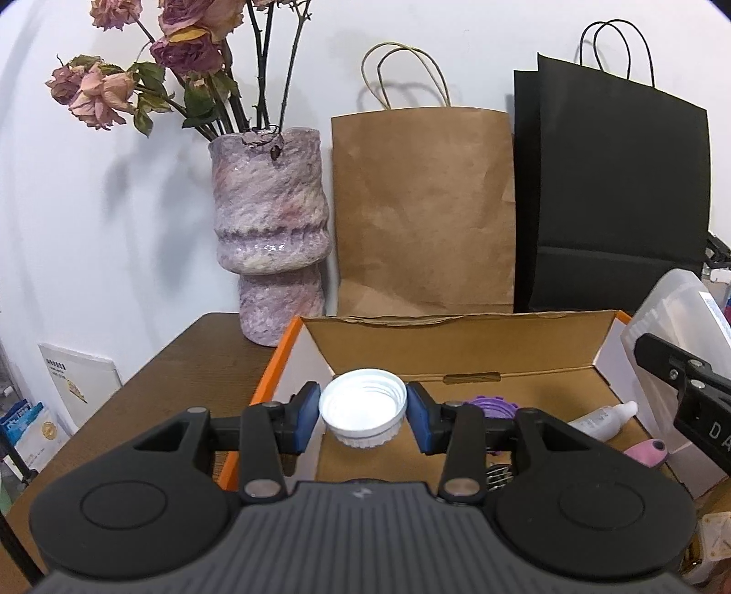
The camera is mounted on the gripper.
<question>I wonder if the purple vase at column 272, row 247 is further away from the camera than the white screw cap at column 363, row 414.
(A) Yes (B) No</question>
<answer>A</answer>
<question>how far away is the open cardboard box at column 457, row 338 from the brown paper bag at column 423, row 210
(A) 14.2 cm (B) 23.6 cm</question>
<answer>A</answer>
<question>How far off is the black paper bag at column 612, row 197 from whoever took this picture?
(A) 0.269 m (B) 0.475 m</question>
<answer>A</answer>
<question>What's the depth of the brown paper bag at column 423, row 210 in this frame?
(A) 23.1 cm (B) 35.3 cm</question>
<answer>B</answer>
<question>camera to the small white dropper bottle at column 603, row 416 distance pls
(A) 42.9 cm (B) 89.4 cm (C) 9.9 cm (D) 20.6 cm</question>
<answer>D</answer>
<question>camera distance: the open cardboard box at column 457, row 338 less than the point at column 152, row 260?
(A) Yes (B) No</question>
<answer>A</answer>
